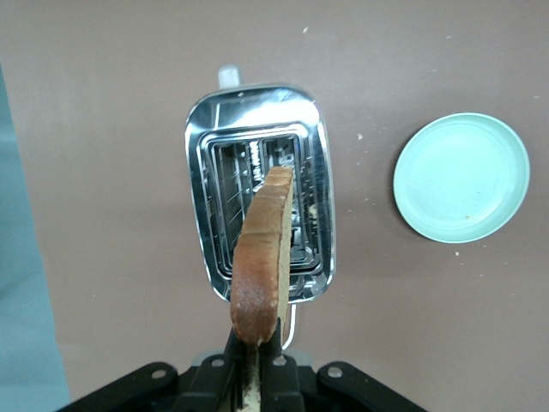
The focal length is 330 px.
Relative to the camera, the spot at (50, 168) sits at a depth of 22.0 in.
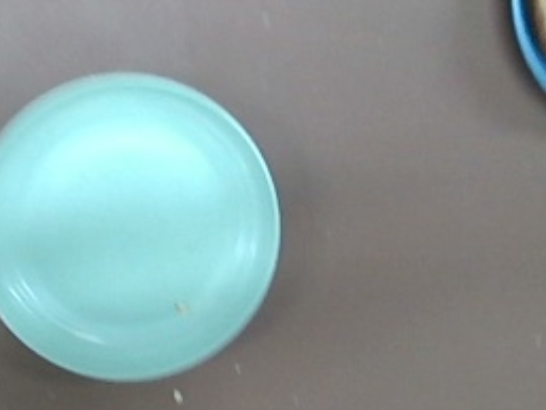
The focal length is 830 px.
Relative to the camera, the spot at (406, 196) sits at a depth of 23.0 in.
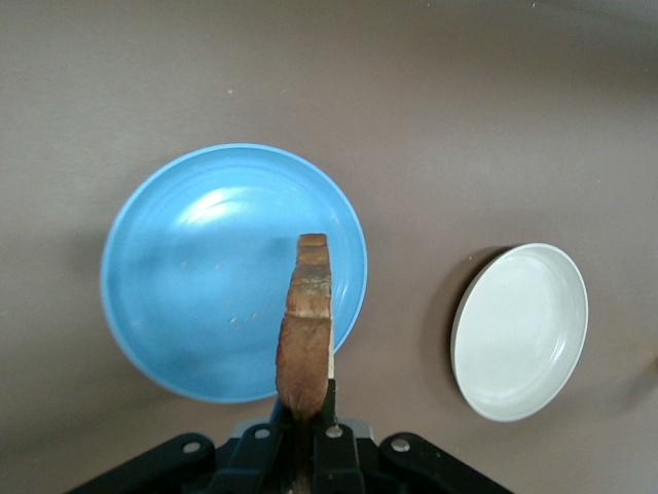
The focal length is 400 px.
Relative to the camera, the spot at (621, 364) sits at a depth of 22.3 in.
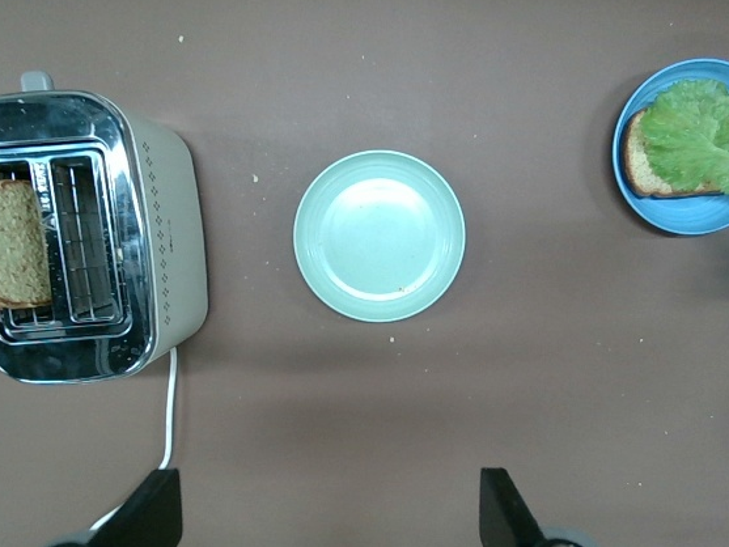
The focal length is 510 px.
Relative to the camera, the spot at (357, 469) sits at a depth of 25.2 in.
